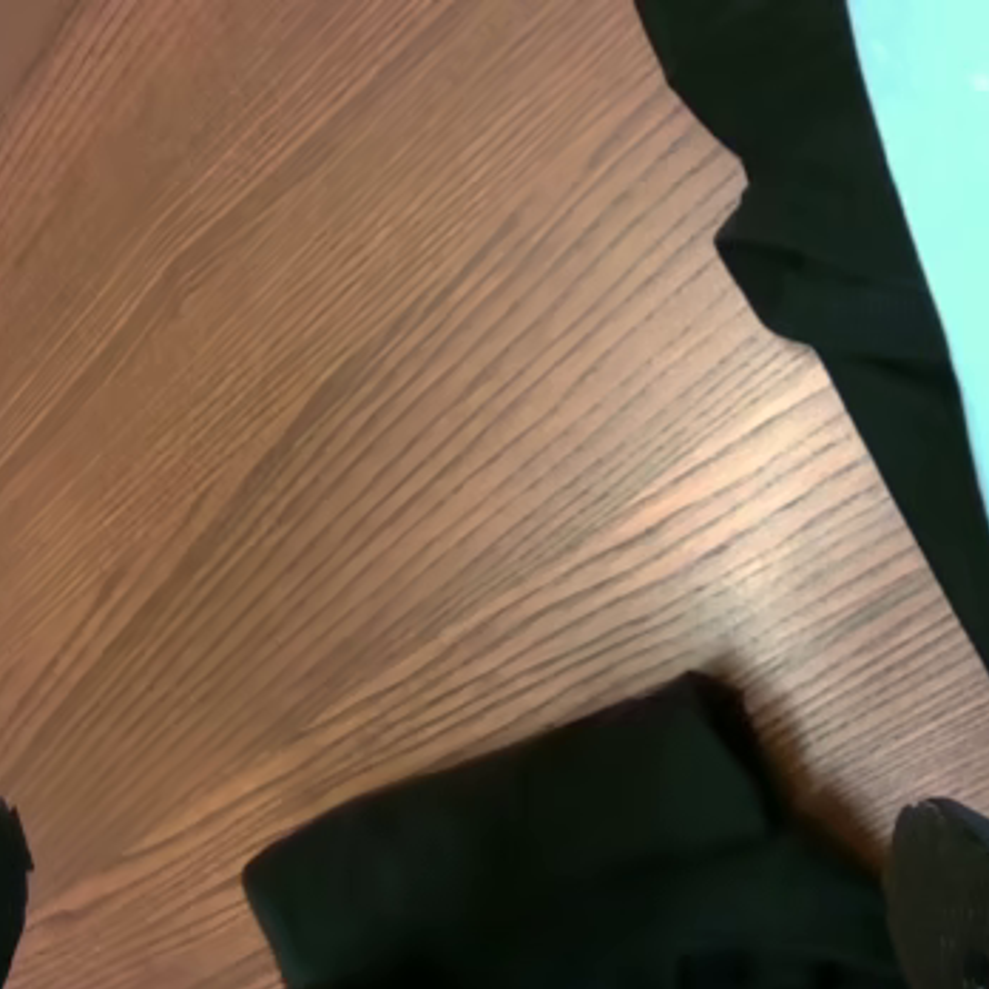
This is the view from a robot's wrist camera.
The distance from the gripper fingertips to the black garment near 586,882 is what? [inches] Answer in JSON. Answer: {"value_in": 10.5}
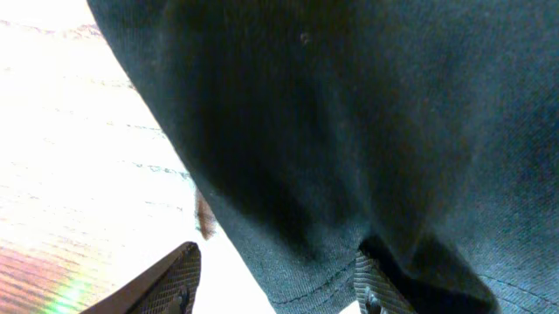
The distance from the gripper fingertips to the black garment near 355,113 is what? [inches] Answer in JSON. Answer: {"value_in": 2.2}
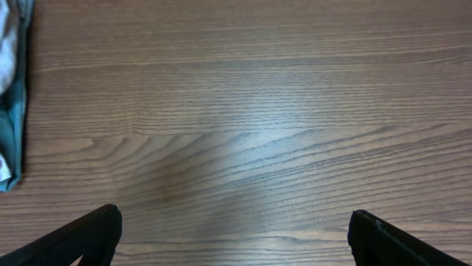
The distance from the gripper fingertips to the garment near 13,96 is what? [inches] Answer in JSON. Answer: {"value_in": 12.3}
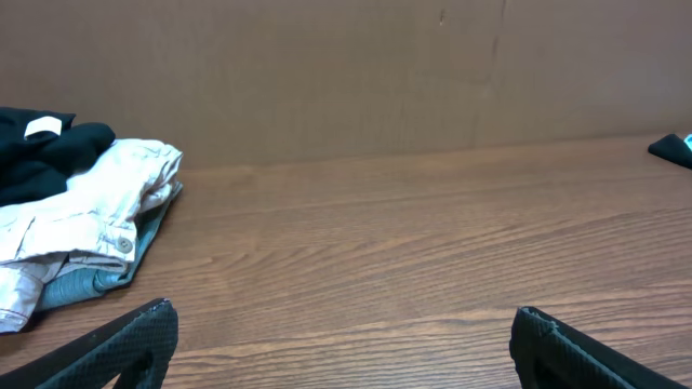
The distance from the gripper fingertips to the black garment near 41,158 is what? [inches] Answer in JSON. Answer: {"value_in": 17.3}
